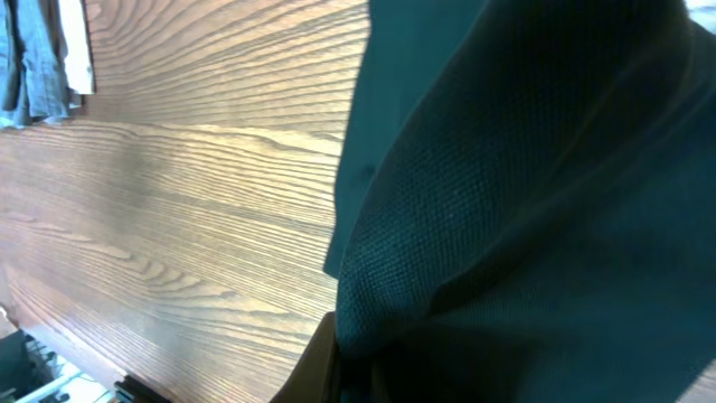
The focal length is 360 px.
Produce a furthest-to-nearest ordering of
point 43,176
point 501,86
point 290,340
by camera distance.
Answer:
1. point 43,176
2. point 290,340
3. point 501,86

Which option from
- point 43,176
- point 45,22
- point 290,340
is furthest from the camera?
point 43,176

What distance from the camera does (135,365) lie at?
1.684ft

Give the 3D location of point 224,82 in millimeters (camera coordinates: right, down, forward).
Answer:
(-113, -102, 312)

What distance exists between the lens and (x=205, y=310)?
39.9cm

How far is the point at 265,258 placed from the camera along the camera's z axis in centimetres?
33.3

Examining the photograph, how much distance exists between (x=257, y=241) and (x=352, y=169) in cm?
12.7

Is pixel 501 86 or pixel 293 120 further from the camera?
pixel 293 120

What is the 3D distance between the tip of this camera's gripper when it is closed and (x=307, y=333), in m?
0.252

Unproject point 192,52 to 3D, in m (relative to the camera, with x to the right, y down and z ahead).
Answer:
(-0.146, -0.133, 0.324)

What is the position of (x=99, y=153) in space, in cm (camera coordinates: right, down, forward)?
(-31.3, -5.6, 43.9)

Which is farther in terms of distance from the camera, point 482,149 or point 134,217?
point 134,217

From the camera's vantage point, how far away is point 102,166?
0.442m

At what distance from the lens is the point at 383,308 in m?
0.072

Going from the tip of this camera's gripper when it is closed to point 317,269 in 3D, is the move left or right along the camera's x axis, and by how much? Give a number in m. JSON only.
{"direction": "left", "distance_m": 0.031}

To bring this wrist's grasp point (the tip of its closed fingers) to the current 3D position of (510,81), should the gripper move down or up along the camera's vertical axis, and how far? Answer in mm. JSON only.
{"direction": "up", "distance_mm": 57}

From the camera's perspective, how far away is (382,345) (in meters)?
0.071

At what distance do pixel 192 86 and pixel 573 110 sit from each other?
1.114ft

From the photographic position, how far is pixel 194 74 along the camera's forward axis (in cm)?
32.9

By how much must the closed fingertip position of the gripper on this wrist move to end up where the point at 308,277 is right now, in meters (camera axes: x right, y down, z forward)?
(-0.040, 0.031, 0.218)

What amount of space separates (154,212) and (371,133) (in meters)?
0.290

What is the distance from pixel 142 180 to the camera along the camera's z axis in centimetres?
40.5

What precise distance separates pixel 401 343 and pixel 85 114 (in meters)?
0.512

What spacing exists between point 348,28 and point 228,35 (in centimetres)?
11.5

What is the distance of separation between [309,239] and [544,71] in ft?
0.834

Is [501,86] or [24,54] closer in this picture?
[501,86]

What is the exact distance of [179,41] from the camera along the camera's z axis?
33.1 centimetres
